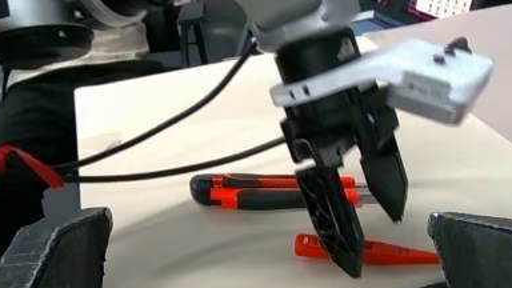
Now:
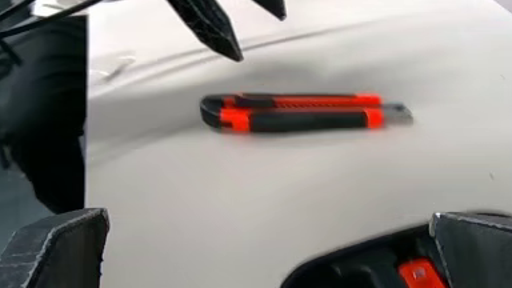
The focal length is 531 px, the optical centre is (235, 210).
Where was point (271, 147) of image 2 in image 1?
[257, 223]
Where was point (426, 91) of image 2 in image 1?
hidden
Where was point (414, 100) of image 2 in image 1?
hidden
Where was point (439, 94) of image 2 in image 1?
hidden
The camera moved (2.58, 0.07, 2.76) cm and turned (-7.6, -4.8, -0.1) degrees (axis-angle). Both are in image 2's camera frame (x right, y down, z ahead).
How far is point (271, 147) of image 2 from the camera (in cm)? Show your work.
Same point in image 1: (257, 223)
Lens distortion: small
Corrected for the turn = (257, 223) rotated by (7.6, 4.8, 0.1) degrees = (302, 152)
Disparity in x = 302 − 271 = 31 px
Pixels from centre = 302 − 235 = 67 px
Depth = (focal length × move right − pixels from centre × move ahead) / disparity = (531 × 2.58 − 67 × 2.76) / 31 = (1369.98 − 184.92) / 31 = 1185.06 / 31 = 38.2 cm
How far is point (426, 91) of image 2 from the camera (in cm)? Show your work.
Same point in image 1: hidden, so can't triangulate
Depth ≈ 38.5 cm
